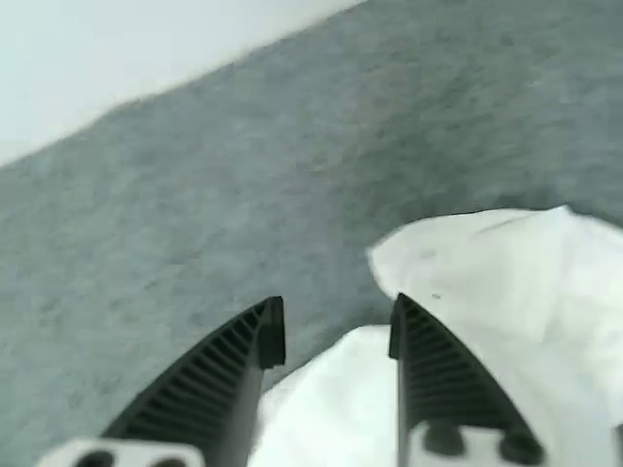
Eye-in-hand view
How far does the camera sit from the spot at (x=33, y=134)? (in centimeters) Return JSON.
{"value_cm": 32.7}
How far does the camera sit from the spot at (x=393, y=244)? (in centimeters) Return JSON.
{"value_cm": 26.8}
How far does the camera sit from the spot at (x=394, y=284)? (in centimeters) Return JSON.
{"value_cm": 26.3}
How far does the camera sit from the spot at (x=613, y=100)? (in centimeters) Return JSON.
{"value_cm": 26.2}
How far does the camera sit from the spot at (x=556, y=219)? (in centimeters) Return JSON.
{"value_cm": 25.4}
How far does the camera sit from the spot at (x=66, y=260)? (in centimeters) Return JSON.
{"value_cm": 31.1}
